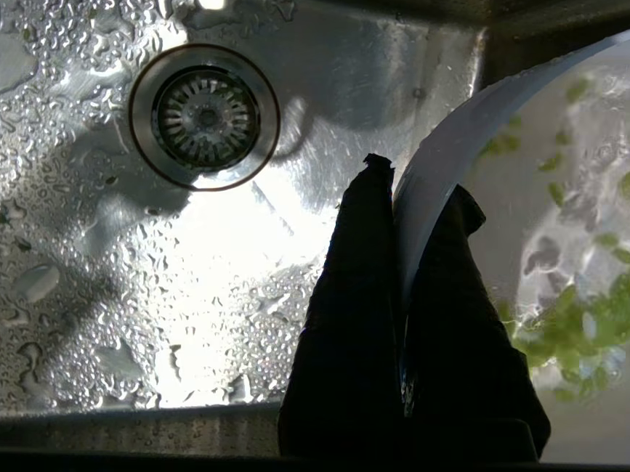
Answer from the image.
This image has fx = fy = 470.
Is the breadth of the drain at x=203, y=96 smaller than 300 mm?
Yes
How far does the camera sit from the drain at x=203, y=96?
390 mm
